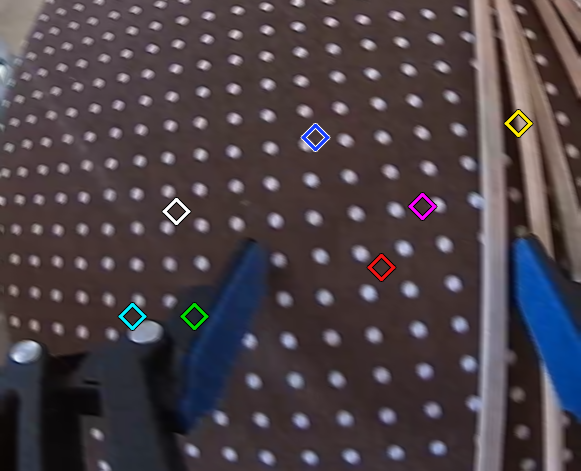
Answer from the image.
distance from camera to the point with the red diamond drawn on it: 12.6 cm
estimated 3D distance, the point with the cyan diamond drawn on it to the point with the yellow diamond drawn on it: 13.8 cm
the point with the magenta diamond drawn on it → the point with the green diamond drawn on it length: 7.3 cm
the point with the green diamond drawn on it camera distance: 9.1 cm
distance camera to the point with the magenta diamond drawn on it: 12.6 cm
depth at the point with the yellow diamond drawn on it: 12.2 cm
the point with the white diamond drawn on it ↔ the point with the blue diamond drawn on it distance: 5.1 cm
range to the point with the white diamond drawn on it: 14.1 cm
